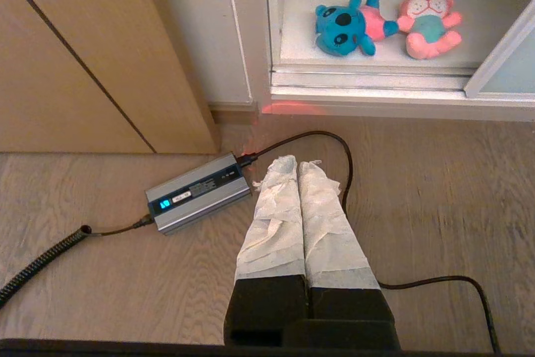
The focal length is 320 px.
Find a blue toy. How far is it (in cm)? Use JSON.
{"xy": [351, 25], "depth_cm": 75.8}
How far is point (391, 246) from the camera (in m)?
0.72
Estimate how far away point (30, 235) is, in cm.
79.6
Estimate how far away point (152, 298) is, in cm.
72.0
